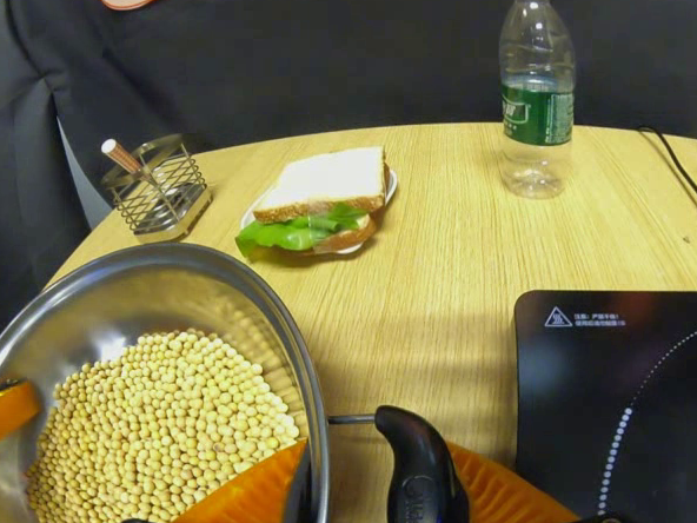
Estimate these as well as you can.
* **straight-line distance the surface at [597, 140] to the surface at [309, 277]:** 40 cm.
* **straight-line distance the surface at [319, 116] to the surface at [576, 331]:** 53 cm.
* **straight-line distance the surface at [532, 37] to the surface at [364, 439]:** 33 cm.
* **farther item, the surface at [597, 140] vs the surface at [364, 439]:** The surface at [597, 140].
